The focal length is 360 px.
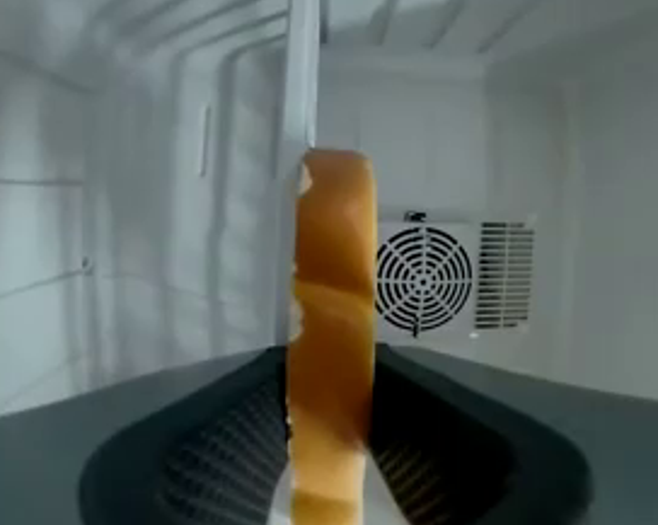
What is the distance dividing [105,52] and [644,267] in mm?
388

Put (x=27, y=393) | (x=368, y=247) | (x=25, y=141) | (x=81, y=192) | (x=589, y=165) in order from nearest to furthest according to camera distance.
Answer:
(x=368, y=247) < (x=25, y=141) < (x=27, y=393) < (x=81, y=192) < (x=589, y=165)

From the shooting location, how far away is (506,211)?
0.269 m

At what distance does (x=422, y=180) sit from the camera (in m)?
0.262

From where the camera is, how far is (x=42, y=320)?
198 mm

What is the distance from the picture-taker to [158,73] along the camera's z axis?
23.6cm

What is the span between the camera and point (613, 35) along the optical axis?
6.55 inches

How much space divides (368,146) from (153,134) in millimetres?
164

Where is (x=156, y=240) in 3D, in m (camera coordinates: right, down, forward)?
(-0.133, -0.013, 0.266)

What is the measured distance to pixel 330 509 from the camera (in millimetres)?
104

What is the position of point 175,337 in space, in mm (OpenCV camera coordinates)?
(-121, 63, 284)

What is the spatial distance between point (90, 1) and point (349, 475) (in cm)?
25.2

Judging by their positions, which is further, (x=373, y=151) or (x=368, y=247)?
(x=373, y=151)

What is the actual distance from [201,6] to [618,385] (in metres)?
0.368

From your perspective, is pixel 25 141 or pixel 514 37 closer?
pixel 25 141

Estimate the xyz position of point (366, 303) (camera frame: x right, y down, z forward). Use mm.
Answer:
(10, 11, 95)

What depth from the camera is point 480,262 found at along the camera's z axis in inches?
10.85

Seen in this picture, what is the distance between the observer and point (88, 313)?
0.245 metres

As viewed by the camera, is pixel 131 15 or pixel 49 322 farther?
pixel 49 322

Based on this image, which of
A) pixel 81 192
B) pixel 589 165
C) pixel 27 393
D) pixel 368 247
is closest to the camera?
pixel 368 247

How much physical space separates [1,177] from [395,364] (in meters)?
0.208

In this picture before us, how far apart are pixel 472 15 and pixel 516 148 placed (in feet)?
0.399

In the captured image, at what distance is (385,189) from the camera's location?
26.1 cm
